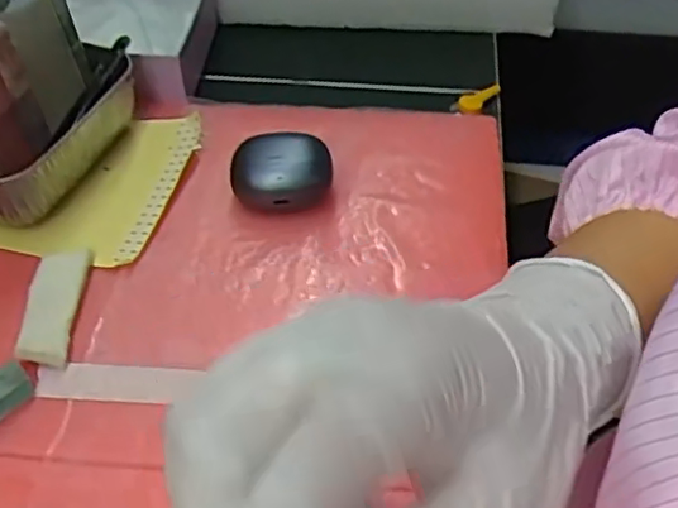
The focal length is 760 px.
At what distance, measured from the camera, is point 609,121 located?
1.42 m

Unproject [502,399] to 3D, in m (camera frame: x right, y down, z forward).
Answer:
(0.038, 0.034, 0.175)

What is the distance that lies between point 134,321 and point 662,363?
0.855 feet

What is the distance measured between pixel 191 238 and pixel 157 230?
0.74 inches

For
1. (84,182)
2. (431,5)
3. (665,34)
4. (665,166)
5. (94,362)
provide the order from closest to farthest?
(665,166) < (94,362) < (84,182) < (431,5) < (665,34)

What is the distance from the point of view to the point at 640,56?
4.481 ft

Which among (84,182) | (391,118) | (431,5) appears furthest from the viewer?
(431,5)

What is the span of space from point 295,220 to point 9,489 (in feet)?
0.64

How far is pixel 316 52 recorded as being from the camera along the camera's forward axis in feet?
1.95

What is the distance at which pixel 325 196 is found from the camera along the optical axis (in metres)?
0.43

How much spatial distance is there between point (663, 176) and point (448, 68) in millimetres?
342

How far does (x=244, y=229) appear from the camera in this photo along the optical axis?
16.83 inches

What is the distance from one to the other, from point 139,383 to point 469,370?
0.22 m

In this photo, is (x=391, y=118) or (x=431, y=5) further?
(x=431, y=5)

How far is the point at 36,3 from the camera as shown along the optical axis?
0.41 metres

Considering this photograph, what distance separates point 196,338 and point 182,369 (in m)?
0.02

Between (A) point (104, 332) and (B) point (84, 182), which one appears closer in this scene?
(A) point (104, 332)

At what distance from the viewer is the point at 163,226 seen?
16.57 inches

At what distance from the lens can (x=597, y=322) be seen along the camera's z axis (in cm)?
22.6

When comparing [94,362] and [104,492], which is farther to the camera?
[94,362]

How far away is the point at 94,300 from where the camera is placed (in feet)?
1.28

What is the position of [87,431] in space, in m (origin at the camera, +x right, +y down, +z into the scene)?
(-0.111, 0.079, 0.340)

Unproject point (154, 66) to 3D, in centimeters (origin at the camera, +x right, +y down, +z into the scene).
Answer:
(-11.6, -11.8, 48.2)
